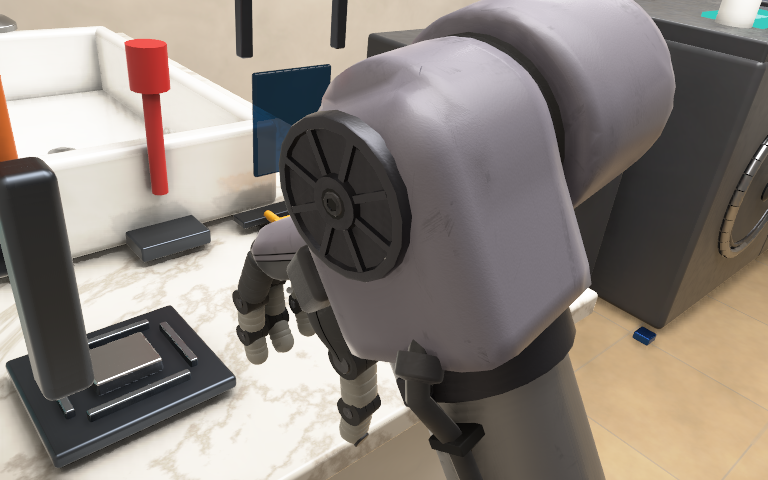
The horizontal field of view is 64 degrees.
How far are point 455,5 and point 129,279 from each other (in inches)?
136.03

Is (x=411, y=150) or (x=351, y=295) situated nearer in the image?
(x=411, y=150)

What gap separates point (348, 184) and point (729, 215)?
7.572 feet

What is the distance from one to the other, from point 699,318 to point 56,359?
2.41 metres

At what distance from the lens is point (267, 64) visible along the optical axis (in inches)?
120.88

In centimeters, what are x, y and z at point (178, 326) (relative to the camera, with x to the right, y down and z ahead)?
(-20.9, 8.8, 62.8)

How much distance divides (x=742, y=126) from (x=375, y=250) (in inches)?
80.91

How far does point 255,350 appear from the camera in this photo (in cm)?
38.1

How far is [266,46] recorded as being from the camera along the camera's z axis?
3.02 m

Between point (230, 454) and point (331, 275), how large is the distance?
406 millimetres

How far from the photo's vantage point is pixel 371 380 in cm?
31.5

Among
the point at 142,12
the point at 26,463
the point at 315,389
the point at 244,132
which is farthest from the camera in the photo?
the point at 142,12

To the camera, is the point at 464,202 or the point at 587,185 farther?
the point at 587,185

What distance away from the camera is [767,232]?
106.39 inches

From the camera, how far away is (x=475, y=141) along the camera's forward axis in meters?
0.14

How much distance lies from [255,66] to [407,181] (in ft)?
10.10

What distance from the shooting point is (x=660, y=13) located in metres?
2.06

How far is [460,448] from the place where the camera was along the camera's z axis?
161mm

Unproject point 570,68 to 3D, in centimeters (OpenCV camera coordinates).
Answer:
(5.0, -4.6, 16.5)

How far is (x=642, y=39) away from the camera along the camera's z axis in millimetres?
192

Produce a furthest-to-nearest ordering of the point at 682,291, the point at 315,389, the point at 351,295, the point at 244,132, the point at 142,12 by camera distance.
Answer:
the point at 142,12 → the point at 682,291 → the point at 244,132 → the point at 315,389 → the point at 351,295

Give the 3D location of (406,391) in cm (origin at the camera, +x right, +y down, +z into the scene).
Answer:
(0.6, 3.9, 15.8)
